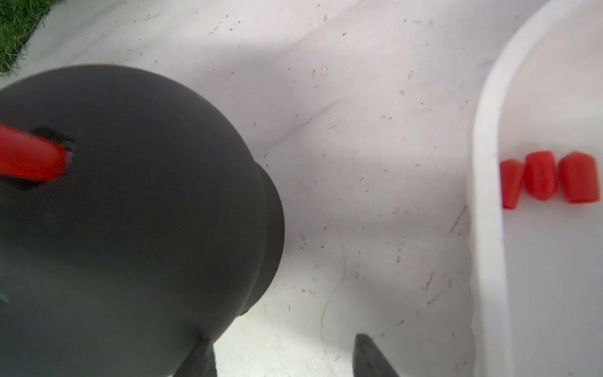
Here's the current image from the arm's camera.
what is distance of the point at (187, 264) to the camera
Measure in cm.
~8.5 centimeters
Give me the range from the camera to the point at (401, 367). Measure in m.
~0.133 meters
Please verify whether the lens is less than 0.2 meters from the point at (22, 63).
no
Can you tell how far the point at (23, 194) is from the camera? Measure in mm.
~66 millimeters
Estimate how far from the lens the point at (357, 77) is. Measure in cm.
~16.6 centimeters
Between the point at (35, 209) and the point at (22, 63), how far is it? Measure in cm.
~34.4 centimeters
